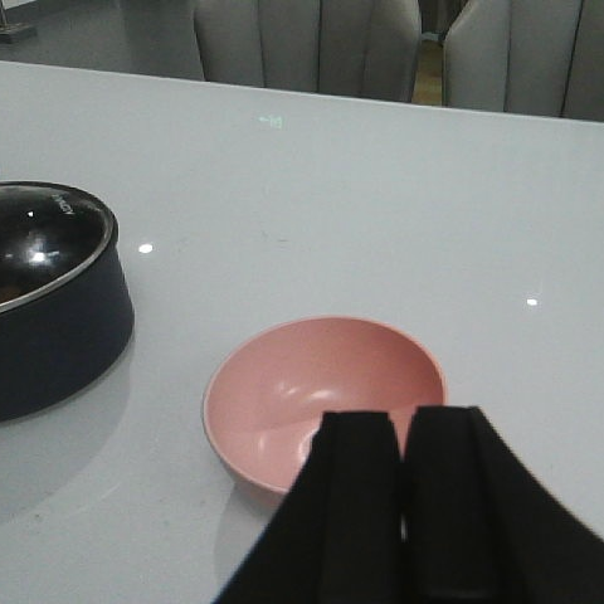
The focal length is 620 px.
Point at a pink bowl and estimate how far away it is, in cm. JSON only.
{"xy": [305, 379], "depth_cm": 39.5}
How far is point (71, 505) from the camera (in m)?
0.35
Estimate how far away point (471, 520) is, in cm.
8.5
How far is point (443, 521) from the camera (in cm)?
8.4
